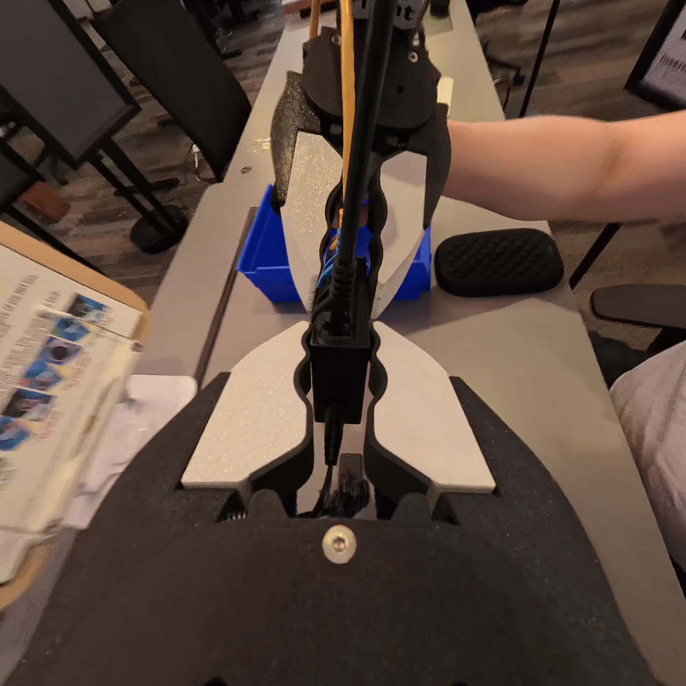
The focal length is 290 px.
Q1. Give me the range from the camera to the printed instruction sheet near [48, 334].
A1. Close to 30.2 centimeters.

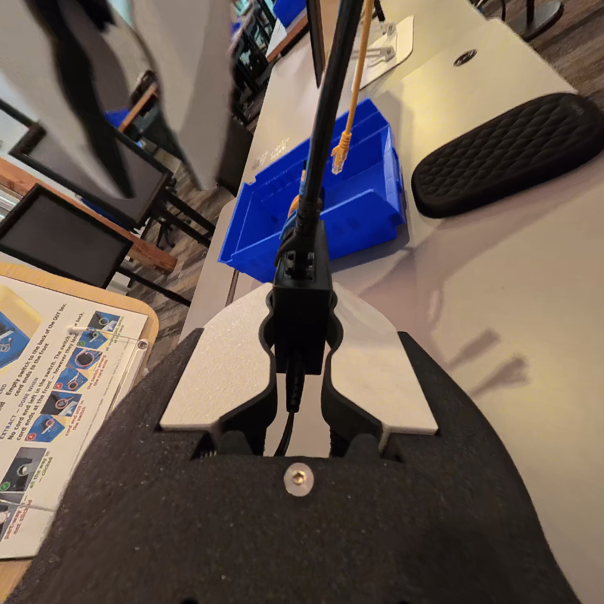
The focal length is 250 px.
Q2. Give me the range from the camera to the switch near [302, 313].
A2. Close to 10.5 centimeters.

